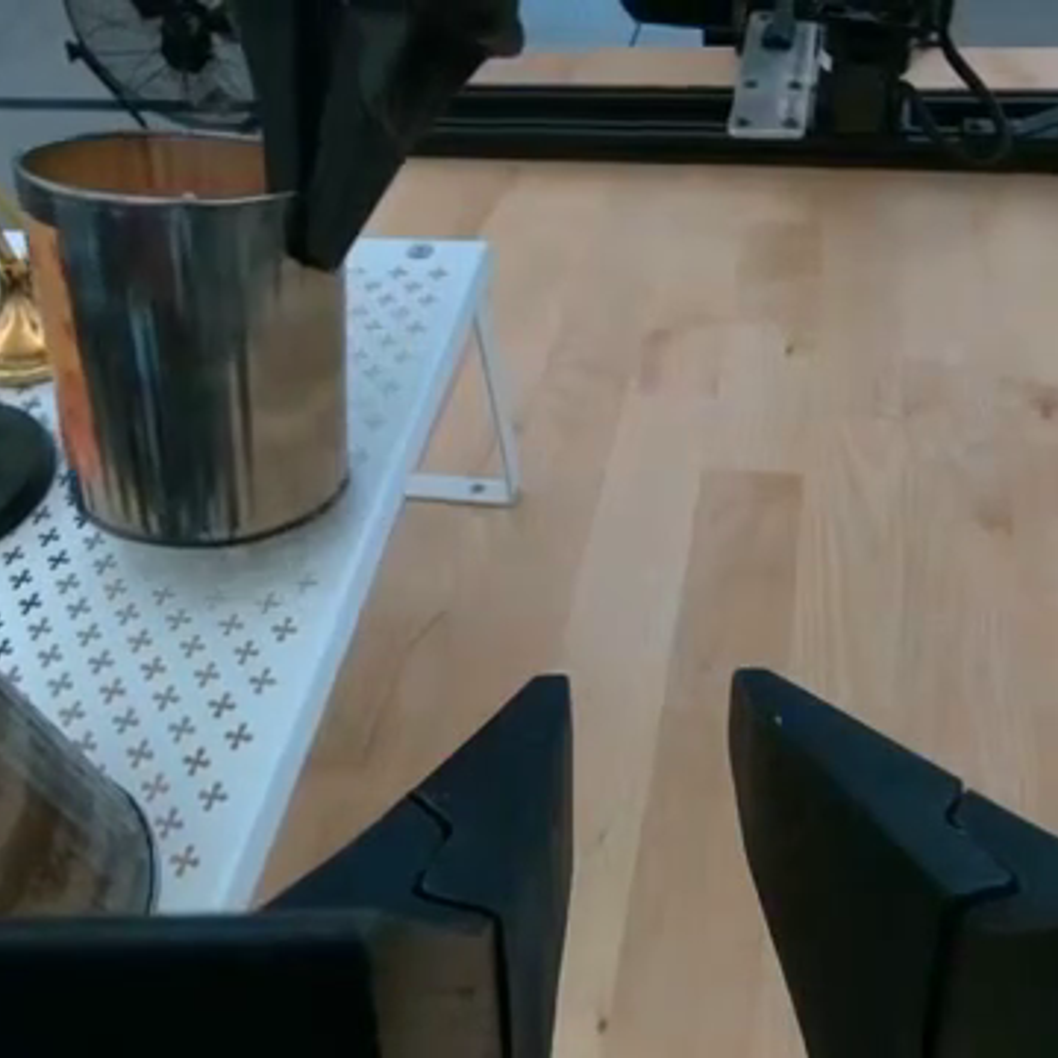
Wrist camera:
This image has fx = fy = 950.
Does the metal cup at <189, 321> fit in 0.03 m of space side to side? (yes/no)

no

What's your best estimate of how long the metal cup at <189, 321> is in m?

Probably 0.108 m.

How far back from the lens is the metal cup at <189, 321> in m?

That's 0.214 m.

